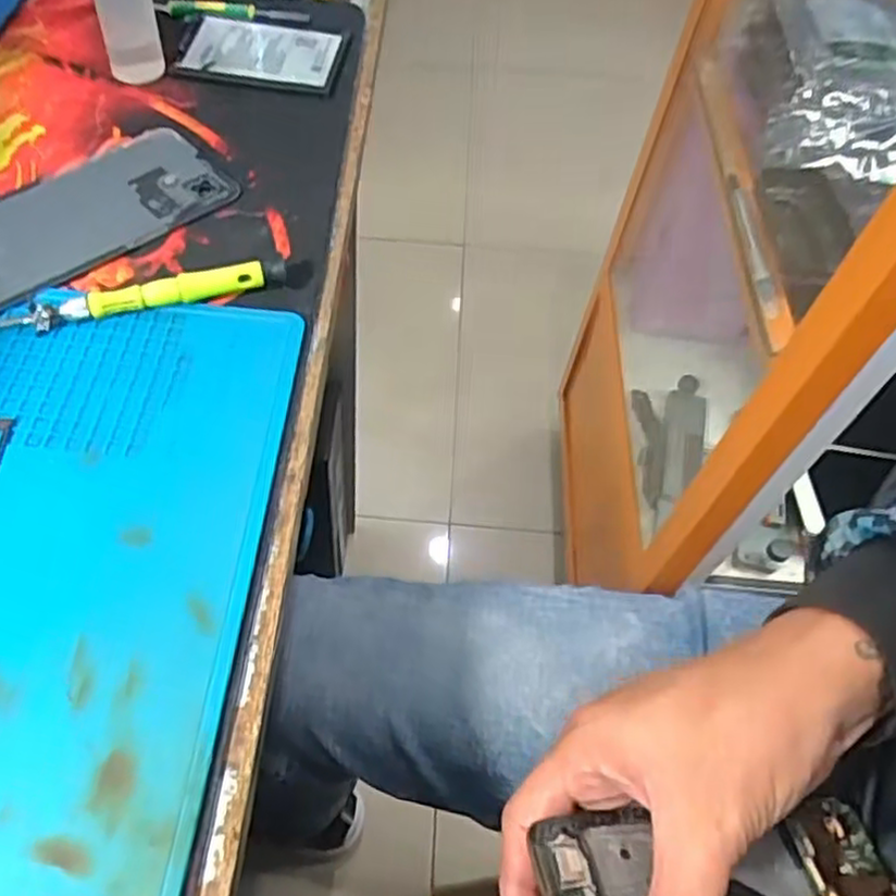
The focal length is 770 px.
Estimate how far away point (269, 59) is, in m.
0.446
